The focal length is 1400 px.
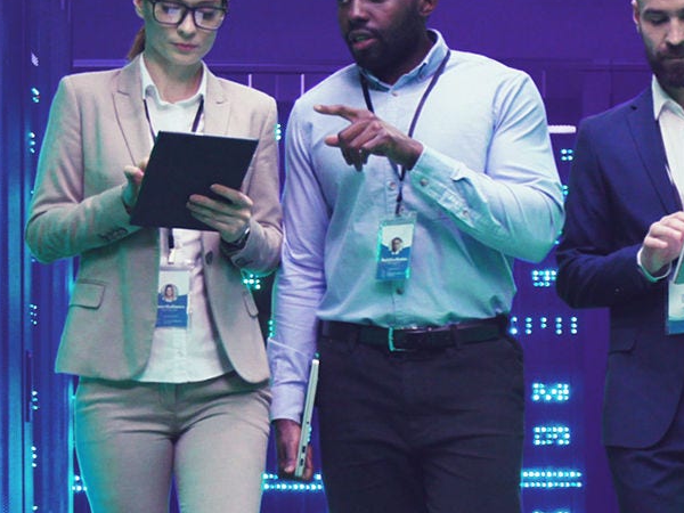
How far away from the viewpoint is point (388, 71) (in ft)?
8.73

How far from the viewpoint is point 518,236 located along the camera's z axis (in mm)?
2528

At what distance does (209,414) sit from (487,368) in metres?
0.50

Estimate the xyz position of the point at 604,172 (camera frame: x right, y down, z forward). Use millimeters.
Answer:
(483, -153, 2720)

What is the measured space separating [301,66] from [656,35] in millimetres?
2045

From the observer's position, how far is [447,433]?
2.50 metres

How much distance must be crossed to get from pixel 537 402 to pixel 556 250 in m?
2.00

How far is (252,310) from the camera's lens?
254cm

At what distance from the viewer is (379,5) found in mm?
2562

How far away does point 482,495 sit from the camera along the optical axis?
2516 mm

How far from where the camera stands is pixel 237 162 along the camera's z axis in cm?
229

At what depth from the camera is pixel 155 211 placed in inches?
90.8

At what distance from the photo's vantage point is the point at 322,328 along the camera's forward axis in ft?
8.64

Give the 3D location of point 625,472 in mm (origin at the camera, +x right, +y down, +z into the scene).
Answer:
(503, 390, 2580)

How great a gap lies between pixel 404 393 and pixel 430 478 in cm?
17

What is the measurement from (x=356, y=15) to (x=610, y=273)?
0.65 metres

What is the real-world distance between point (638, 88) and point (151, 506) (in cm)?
276

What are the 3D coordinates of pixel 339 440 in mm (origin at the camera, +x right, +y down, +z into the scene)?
(-5, 337, 2566)
